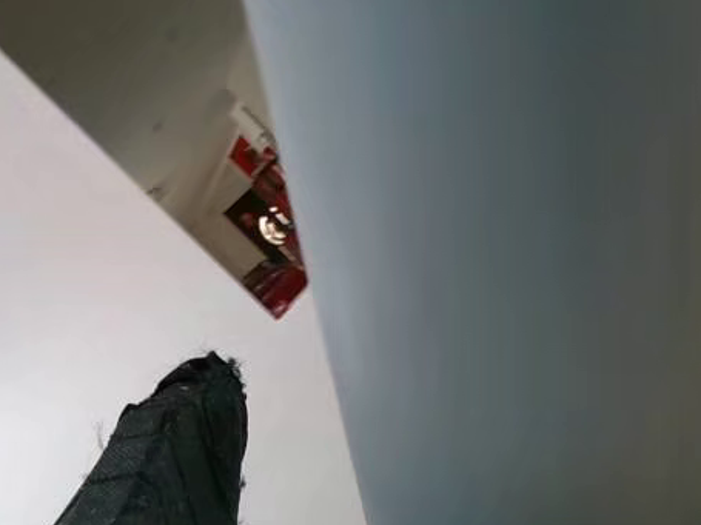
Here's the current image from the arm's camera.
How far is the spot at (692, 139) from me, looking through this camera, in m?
0.046 metres
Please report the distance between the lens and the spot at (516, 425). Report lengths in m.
0.054 metres
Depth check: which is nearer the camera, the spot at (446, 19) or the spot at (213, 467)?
The spot at (446, 19)
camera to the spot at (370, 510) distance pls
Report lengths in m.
0.068 metres
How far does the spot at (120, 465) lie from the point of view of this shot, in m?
0.072 metres
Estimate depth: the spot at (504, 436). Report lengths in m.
0.055 metres
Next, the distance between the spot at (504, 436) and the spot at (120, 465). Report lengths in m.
0.044 metres
